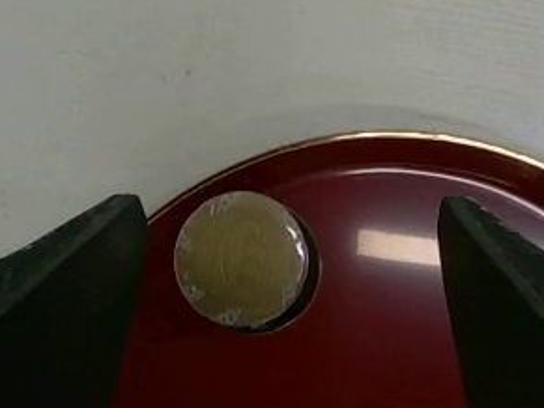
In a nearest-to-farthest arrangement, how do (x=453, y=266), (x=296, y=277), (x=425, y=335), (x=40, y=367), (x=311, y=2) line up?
(x=40, y=367) → (x=453, y=266) → (x=296, y=277) → (x=425, y=335) → (x=311, y=2)

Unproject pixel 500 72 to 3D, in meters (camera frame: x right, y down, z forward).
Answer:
(0.103, -0.059, 0.319)

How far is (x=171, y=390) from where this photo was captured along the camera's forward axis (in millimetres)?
302

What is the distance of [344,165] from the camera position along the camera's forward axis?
0.30m

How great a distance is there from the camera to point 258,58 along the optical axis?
0.32 meters

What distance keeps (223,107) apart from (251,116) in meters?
0.01

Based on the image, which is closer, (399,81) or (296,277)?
(296,277)

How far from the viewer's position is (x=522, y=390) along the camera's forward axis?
9.1 centimetres

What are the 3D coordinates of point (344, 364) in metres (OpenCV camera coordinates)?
(0.030, 0.064, 0.302)

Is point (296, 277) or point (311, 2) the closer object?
point (296, 277)

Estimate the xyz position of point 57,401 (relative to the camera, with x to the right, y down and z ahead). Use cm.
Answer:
(-3.1, 2.8, 11.0)

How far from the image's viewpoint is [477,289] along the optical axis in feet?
0.38

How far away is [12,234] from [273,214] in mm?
191

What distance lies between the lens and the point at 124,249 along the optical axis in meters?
0.14

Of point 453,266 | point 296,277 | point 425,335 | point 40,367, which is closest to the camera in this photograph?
point 40,367

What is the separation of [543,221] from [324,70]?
11.4cm

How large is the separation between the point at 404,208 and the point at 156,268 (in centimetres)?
10.6

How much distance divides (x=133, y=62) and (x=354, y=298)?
0.459 feet

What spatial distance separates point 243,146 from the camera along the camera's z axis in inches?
12.46

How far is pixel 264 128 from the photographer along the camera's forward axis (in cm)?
31.7

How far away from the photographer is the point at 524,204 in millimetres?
305

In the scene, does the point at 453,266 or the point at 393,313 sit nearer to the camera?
the point at 453,266

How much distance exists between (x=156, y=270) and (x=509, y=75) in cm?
17.5
